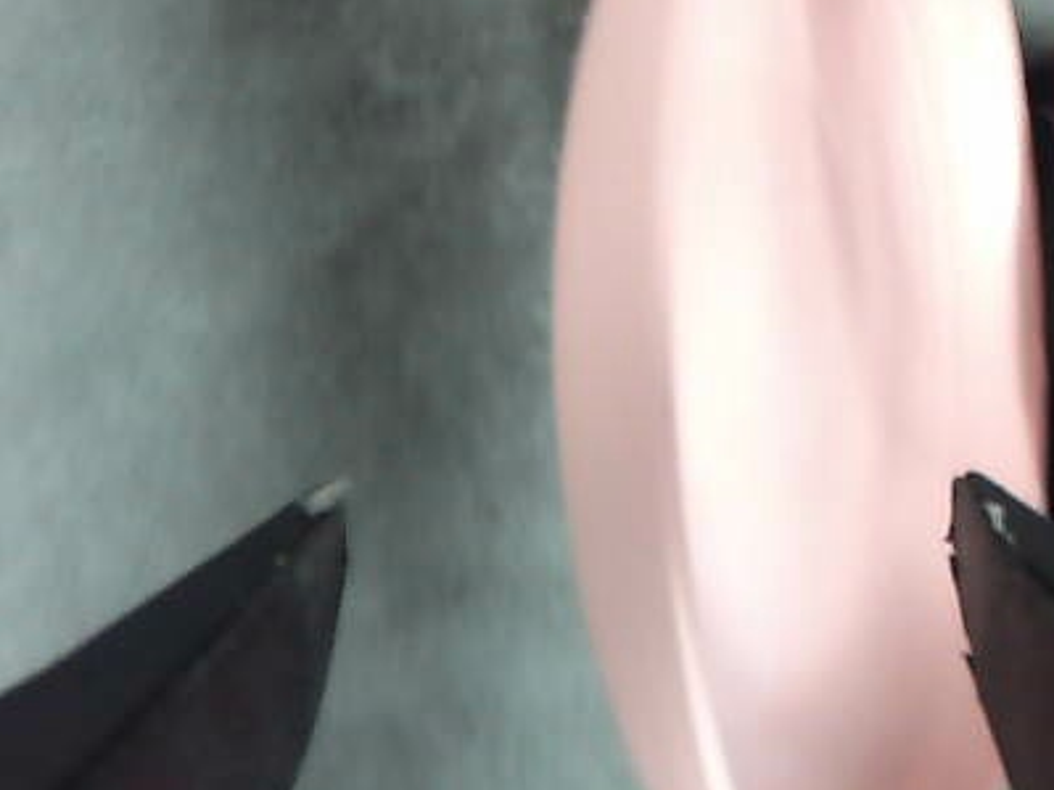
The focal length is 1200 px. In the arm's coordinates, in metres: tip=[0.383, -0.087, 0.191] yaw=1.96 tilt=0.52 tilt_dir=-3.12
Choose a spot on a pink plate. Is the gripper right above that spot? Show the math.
Pink plate: pixel (804, 281)
Going straight down, the gripper lands at: (628, 500)
Error right in the picture ≈ 0.054 m
Error up in the picture ≈ 0.034 m
Picture right, in the arm's axes = (cos(yaw), sin(yaw)) = (cos(1.96), sin(1.96)) = (-0.379, 0.925)
Picture up, in the arm's axes = (-sin(yaw), cos(yaw)) = (-0.925, -0.379)
Move = error right × picture right + error up × picture up = 0.054 × (-0.379, 0.925) + 0.034 × (-0.925, -0.379) = (-0.052, 0.037) m
Target = tip + move = (0.383, -0.087) + (-0.052, 0.037) = (0.331, -0.050) m
Distance to move = √((-0.052)² + 0.037²) = 0.064 m
Lined up (within 0.02 m)? 0.064 ≥ 0.02, so no
